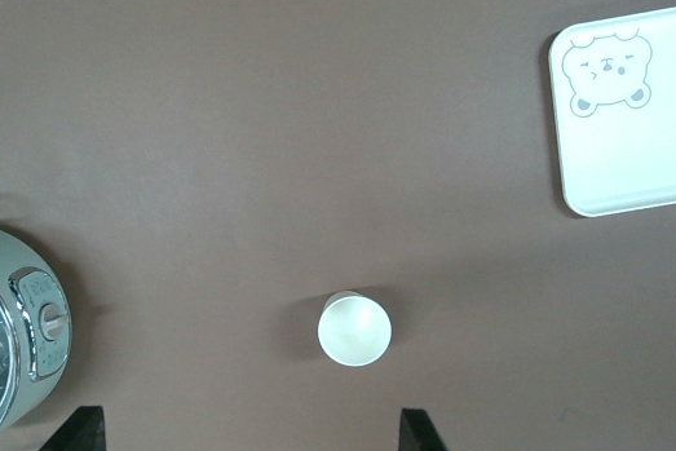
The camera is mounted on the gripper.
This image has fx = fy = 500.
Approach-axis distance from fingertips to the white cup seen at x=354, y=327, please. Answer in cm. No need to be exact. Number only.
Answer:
39
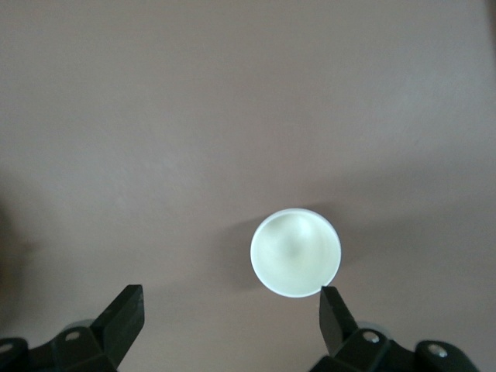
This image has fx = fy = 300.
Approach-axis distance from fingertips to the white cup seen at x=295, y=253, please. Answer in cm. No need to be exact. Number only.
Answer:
17
